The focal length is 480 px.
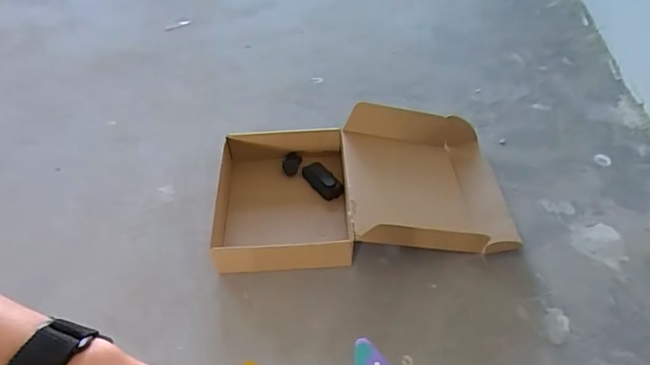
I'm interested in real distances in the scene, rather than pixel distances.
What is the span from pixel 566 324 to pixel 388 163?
450 millimetres

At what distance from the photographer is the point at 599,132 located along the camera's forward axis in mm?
1153

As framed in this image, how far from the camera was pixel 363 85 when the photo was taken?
4.157 ft

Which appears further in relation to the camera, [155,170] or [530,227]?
[155,170]

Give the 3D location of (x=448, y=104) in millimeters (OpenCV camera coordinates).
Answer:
(304, -191, 1187)

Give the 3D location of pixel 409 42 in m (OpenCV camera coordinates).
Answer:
(0.240, -0.400, 1.375)

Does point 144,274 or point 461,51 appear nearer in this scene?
point 144,274

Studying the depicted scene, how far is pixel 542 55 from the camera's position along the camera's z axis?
4.578ft

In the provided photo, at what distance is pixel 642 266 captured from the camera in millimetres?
897

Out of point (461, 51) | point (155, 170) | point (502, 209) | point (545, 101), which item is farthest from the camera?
point (461, 51)

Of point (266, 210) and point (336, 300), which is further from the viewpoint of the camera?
point (266, 210)

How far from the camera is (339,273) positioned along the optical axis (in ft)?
3.02

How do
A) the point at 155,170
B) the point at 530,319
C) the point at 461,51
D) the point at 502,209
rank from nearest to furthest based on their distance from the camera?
the point at 530,319 < the point at 502,209 < the point at 155,170 < the point at 461,51

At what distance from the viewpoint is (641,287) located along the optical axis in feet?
2.86

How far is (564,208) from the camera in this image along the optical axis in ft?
3.31

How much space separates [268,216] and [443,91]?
0.56 metres

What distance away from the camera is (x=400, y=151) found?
106.8cm

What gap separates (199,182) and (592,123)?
3.108 ft

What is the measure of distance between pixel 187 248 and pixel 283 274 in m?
0.20

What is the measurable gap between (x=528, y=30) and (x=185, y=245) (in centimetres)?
123.4

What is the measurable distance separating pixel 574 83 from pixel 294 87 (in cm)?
74.3

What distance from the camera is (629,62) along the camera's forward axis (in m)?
1.39

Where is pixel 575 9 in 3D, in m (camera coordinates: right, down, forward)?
(0.814, -0.563, 1.569)
